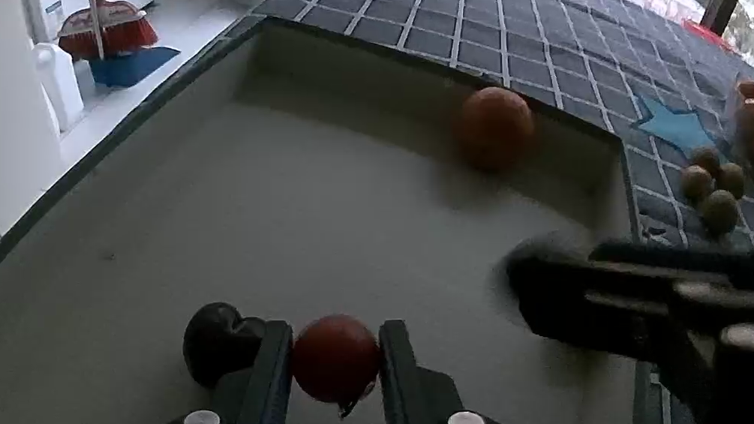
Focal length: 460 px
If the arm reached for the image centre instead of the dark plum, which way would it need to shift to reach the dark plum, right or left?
Left

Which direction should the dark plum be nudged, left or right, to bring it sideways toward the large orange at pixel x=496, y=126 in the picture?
Right

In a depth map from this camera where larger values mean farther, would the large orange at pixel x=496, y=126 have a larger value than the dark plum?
Yes

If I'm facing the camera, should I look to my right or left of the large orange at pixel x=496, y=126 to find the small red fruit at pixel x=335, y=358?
Right

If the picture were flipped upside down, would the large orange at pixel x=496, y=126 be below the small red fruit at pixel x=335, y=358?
Yes

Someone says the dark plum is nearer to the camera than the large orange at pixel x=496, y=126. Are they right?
Yes

